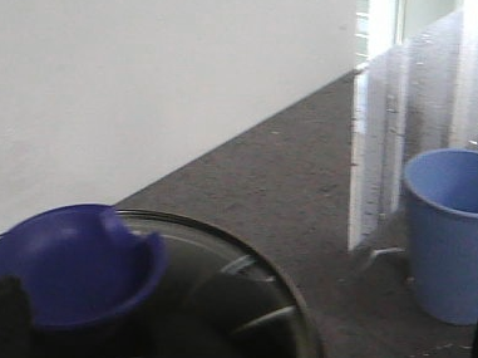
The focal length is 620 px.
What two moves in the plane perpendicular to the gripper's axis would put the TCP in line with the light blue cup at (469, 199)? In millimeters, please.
You'd move 157 millimeters right and 116 millimeters down.
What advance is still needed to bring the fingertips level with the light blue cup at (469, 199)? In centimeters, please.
The light blue cup at (469, 199): 30.3 centimeters.
